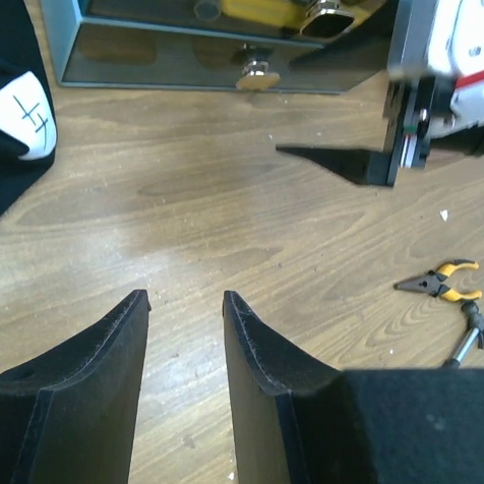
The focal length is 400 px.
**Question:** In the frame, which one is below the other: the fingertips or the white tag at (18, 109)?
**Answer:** the fingertips

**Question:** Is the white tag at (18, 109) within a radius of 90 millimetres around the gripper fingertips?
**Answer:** no

